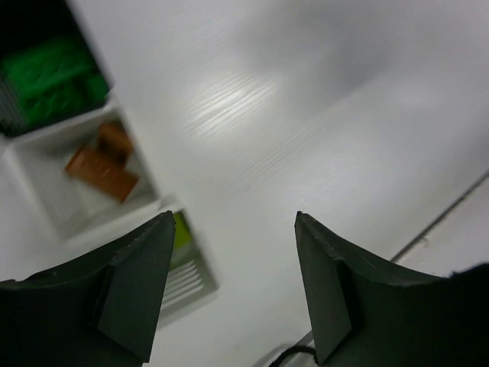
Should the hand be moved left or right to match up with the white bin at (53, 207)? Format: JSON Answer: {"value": "left"}
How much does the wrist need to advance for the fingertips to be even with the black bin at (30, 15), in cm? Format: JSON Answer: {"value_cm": 15}
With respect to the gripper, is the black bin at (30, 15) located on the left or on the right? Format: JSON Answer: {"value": "left"}
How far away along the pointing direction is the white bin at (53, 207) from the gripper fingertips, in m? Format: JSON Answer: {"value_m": 0.05}
